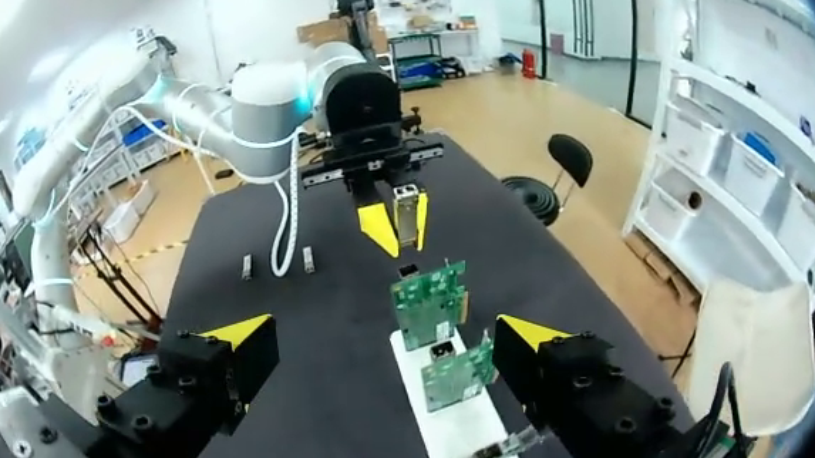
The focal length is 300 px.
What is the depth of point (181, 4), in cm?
218.6
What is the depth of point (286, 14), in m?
2.762
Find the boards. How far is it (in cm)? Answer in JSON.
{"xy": [430, 300], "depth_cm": 25.9}
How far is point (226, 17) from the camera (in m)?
2.518
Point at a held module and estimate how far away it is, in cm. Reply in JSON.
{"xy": [406, 214], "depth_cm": 20.0}
